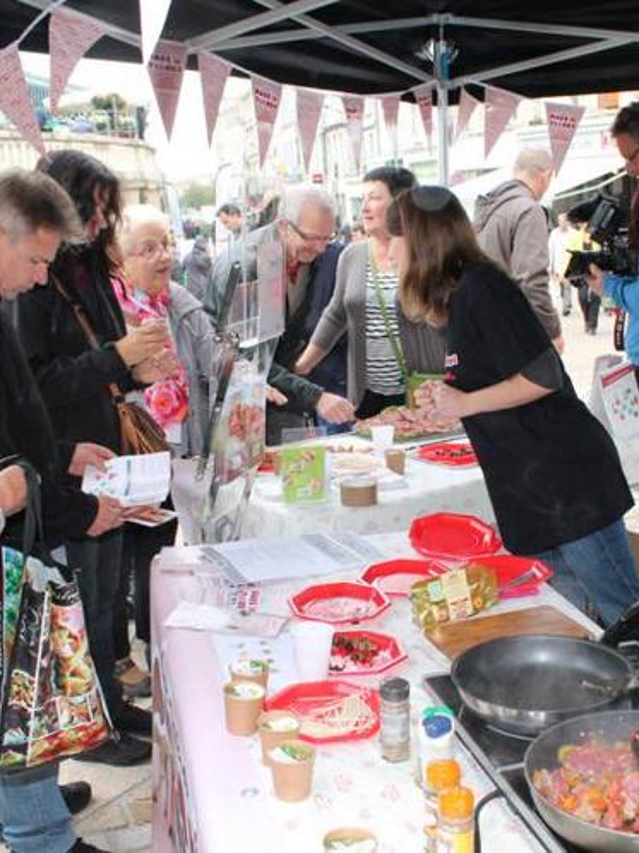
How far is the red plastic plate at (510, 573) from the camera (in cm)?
218.9
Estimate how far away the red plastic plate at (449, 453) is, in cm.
354.3
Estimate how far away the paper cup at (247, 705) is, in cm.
154.4
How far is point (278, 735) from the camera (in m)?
1.454
